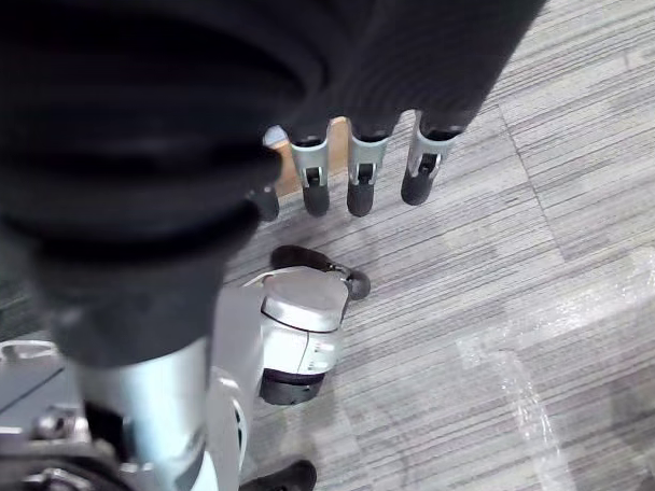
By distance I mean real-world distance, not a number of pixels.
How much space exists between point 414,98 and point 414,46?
0.015m

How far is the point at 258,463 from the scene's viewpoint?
1.862ft

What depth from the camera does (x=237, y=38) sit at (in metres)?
0.052

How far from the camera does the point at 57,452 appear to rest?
0.134 meters

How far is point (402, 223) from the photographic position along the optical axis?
59.7 centimetres

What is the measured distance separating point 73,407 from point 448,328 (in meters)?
0.552

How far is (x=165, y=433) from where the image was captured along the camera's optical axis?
0.130 metres

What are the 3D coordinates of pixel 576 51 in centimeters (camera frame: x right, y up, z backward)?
(42.5, 33.1, -61.9)

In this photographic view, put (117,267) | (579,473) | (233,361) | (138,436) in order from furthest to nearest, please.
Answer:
(579,473)
(233,361)
(138,436)
(117,267)

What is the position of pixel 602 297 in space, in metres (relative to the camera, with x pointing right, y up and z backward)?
(0.465, -0.089, -0.602)

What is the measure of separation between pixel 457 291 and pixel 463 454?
279 millimetres

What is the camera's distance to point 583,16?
62.3cm

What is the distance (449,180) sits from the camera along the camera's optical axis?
0.603m

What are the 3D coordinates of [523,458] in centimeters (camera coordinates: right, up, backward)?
(33.2, -36.3, -58.6)

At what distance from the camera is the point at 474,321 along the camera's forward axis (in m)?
0.593

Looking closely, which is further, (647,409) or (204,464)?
(647,409)

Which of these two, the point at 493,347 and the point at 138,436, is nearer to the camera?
the point at 138,436

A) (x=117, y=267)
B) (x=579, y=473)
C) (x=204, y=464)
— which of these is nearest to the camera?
(x=117, y=267)

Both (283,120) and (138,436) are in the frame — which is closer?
(283,120)

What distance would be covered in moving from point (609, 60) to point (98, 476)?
0.860 metres

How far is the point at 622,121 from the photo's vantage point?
616 millimetres

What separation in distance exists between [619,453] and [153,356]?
804 mm

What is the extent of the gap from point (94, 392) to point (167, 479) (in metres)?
0.067
